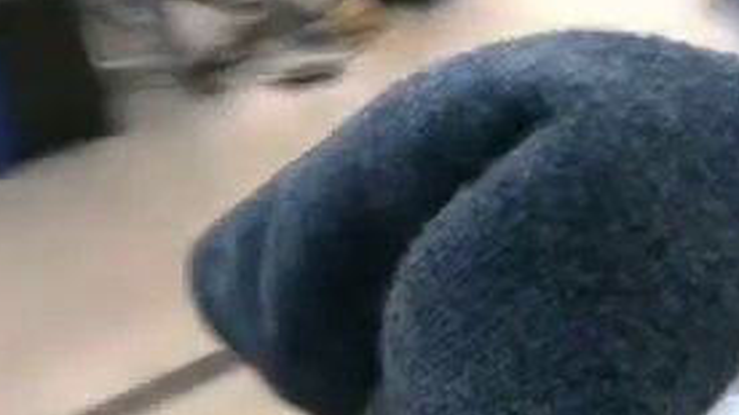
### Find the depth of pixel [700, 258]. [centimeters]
7.4cm

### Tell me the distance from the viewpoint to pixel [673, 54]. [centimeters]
8.3cm

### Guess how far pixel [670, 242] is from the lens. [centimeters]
7.4cm

